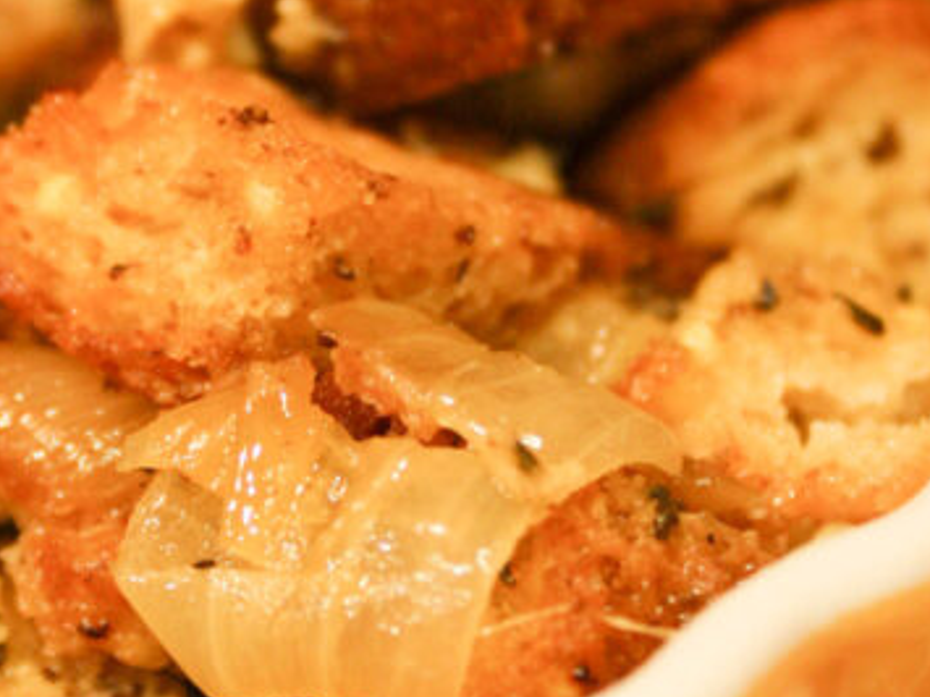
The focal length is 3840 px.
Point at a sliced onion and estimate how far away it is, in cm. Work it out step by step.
Position in the image: (315, 554)
Opposite edges: (132, 457), (480, 614)
Size in pixels = √((480 − 132)² + (614 − 457)²) = 382 px
True size ≈ 1.8 cm
Depth = focal length × true size / size in pixels = 3840 × 1.8 / 382 = 18.1 cm
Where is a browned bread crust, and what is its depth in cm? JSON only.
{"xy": [242, 226], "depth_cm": 19.0}
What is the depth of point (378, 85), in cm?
20.8
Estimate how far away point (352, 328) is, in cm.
19.0
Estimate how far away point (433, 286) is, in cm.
19.4
